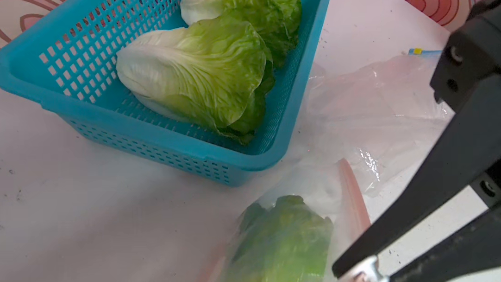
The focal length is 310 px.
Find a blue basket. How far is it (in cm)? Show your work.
Position in the image: (55, 66)
Edge pixels: (57, 8), (304, 88)
Size in pixels = sqrt((304 - 57)^2 + (88 - 8)^2) = 260 px
Physical size: about 26.3 cm
Distance = focal length * physical size / size in pixels = 310 * 26.3 / 260 = 31.4 cm
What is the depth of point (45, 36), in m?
0.30
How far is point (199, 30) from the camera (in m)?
0.35
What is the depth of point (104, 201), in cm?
32.1
